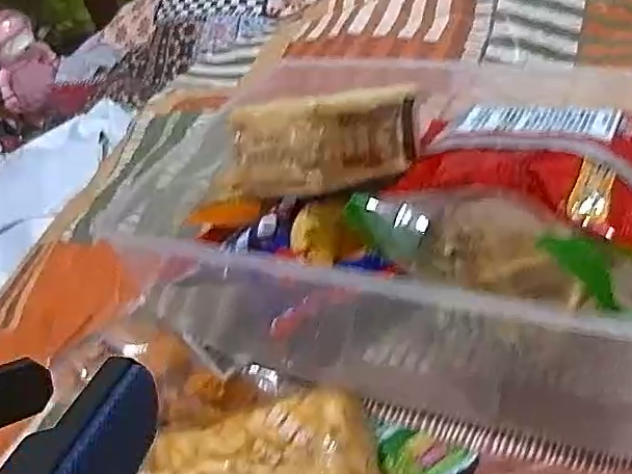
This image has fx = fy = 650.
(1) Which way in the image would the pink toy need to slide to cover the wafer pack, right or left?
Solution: Right.
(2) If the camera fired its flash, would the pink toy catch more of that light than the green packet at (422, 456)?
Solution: No.
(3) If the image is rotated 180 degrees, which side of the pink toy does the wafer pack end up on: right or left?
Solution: Left.
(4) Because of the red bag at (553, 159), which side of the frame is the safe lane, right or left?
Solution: Left.
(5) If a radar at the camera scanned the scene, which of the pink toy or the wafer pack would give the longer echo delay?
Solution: The pink toy.
